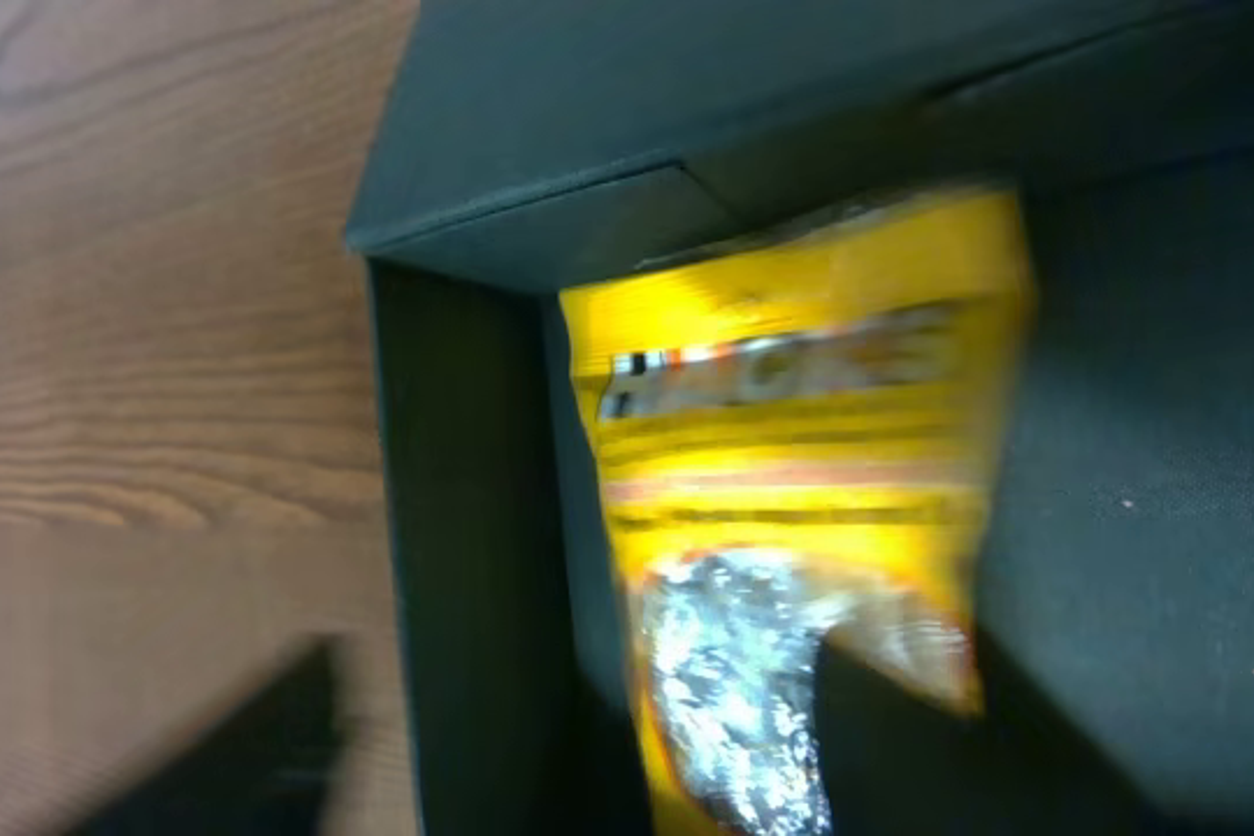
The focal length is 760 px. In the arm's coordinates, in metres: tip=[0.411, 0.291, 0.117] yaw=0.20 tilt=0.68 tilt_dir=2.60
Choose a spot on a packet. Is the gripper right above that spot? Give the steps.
Packet: pixel (793, 363)
Spot straight below the gripper: (763, 572)
Offset right in the image ~ 0.004 m
Offset up in the image ~ 0.048 m
Image right, in the arm's axes = (cos(yaw), sin(yaw)) = (cos(0.20), sin(0.20)) = (0.980, 0.199)
Image up, in the arm's axes = (-sin(yaw), cos(yaw)) = (-0.199, 0.980)
Move = offset right * image right + offset up * image up = 0.004 * (0.980, 0.199) + 0.048 * (-0.199, 0.980) = (-0.006, 0.048) m
New position = tip + move = (0.411, 0.291) + (-0.006, 0.048) = (0.405, 0.339) m
Length of the move = sqrt((-0.006)**2 + 0.048**2) = 0.048 m
Lined up (within 0.02 m)? 0.048 >= 0.02, so no
